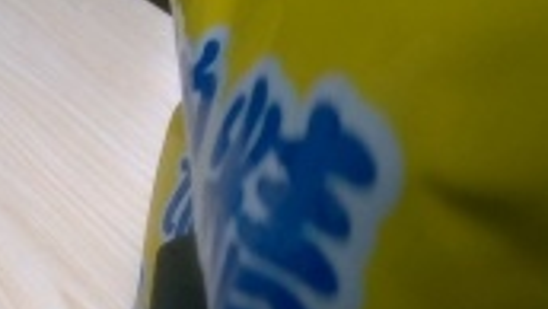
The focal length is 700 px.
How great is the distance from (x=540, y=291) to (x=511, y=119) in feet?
0.04

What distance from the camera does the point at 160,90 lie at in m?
0.50

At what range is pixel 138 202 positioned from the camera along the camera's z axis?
354 millimetres

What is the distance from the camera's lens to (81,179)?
349mm

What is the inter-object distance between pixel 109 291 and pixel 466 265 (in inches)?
9.76

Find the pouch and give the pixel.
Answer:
(508, 179)

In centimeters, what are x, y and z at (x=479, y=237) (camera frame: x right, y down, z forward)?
(1.4, 0.6, 4.9)

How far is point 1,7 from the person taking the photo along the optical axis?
0.52 metres

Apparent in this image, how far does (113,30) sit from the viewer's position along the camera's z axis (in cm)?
57.6

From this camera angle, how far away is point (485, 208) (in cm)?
4.8

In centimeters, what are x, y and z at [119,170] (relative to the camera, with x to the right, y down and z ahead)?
(-8.5, 0.9, 37.5)

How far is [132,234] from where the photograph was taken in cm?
32.4

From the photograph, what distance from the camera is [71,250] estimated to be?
293mm

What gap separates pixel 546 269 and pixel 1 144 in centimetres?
33.9
